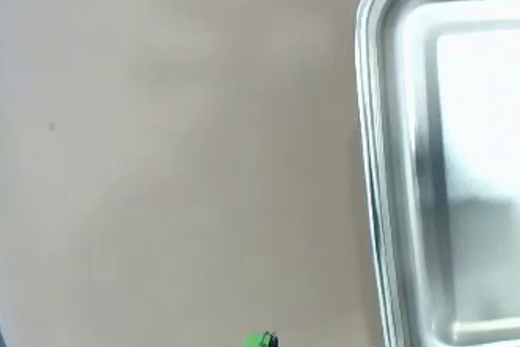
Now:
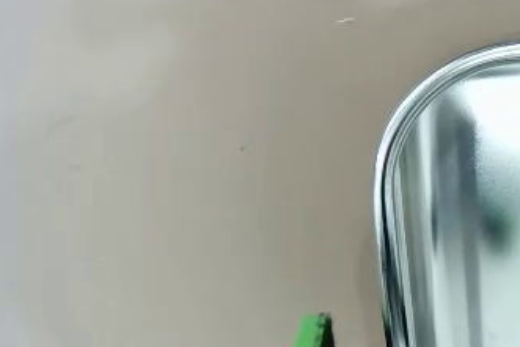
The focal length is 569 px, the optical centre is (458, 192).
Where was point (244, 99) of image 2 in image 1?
[270, 21]
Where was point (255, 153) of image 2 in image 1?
[275, 60]
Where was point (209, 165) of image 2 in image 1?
[240, 70]
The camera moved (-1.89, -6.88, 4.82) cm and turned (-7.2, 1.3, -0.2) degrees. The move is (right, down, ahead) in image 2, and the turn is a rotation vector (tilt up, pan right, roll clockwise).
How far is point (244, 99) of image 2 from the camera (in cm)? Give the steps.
Same point in image 1: (270, 21)
Lens distortion: too large to triangulate
Depth by eye: about 15.4 cm
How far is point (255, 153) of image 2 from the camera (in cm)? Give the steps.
Same point in image 1: (275, 60)
Lens distortion: too large to triangulate
Depth by eye: about 16.0 cm
